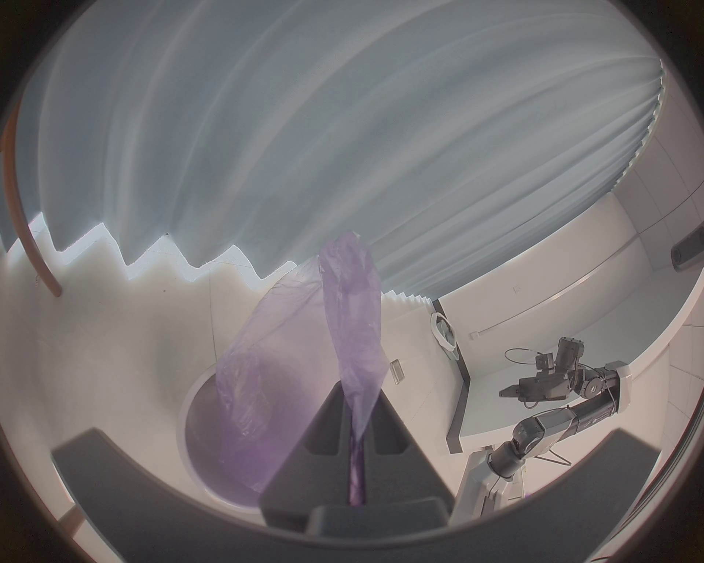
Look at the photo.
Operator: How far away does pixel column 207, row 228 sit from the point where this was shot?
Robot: It's about 28.8 cm away.
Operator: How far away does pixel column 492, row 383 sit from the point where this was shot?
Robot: It's about 141.1 cm away.
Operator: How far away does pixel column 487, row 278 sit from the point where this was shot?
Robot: It's about 173.5 cm away.
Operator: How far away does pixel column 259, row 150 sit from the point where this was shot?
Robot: It's about 21.1 cm away.
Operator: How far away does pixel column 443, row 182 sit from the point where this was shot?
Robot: It's about 43.7 cm away.
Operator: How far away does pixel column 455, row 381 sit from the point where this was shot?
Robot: It's about 153.7 cm away.
